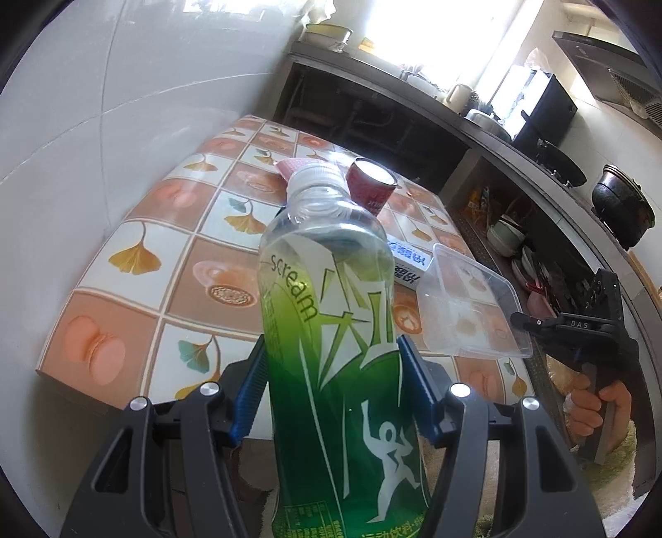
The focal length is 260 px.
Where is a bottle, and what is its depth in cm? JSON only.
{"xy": [350, 467], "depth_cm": 7.0}
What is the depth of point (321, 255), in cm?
10.2
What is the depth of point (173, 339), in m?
0.158
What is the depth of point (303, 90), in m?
1.252
